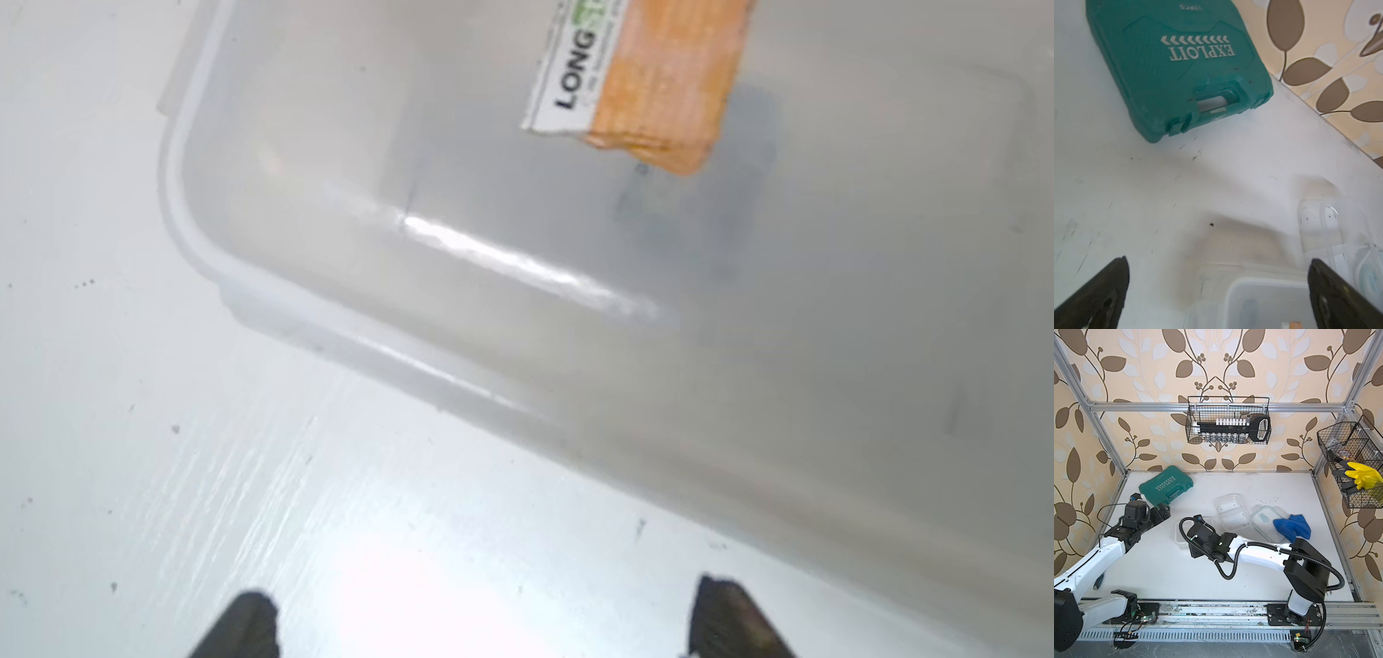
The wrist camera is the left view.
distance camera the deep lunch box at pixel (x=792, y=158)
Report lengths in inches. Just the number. 7.6
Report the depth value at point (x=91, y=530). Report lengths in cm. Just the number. 23.2
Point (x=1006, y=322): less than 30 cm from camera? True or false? True
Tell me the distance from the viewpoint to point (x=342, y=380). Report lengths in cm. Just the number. 21.6
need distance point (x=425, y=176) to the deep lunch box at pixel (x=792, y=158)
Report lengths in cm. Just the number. 9.5
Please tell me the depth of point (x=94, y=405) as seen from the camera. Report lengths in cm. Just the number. 23.4
